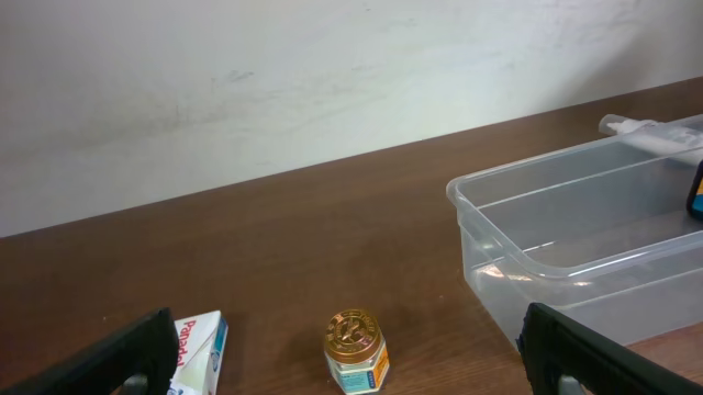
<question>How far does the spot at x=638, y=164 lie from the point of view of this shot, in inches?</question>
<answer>12.8 inches</answer>
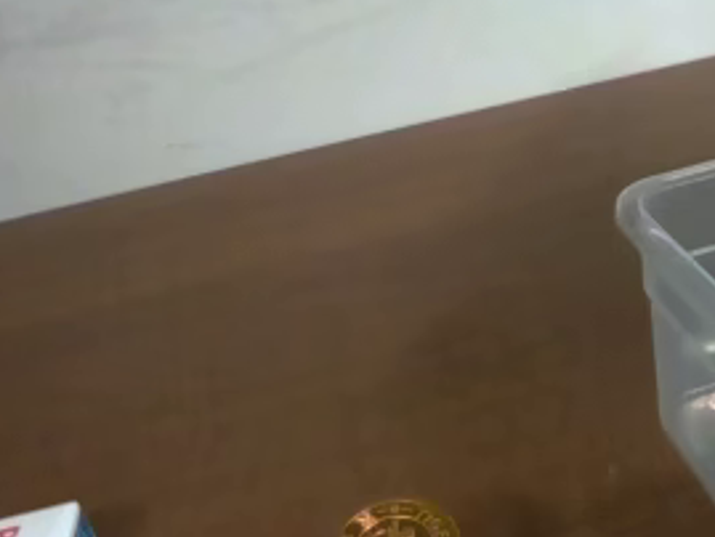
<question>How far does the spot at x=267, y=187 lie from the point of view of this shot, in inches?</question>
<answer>23.2 inches</answer>
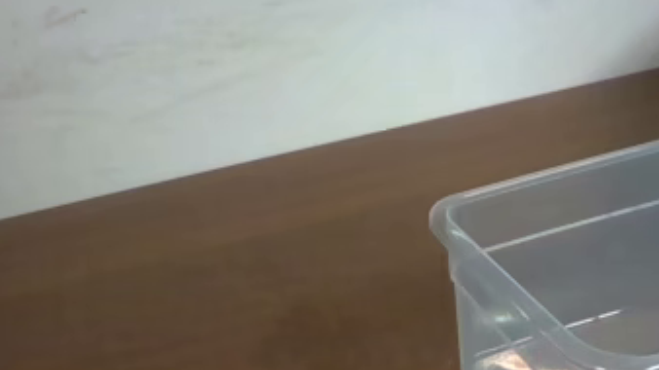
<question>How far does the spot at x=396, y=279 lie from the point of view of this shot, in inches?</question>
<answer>16.7 inches</answer>
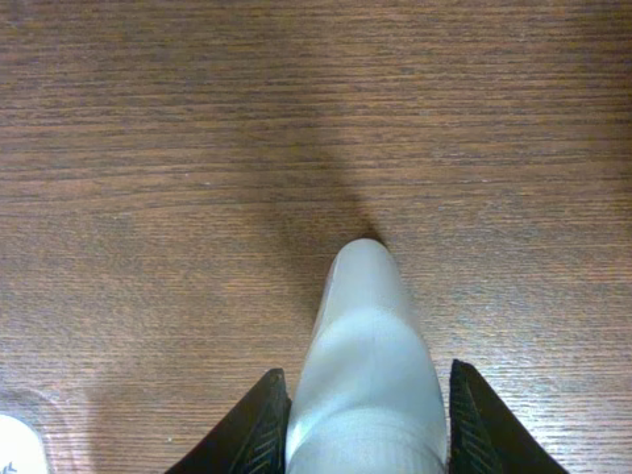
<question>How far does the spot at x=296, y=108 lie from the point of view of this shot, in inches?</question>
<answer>6.4 inches</answer>
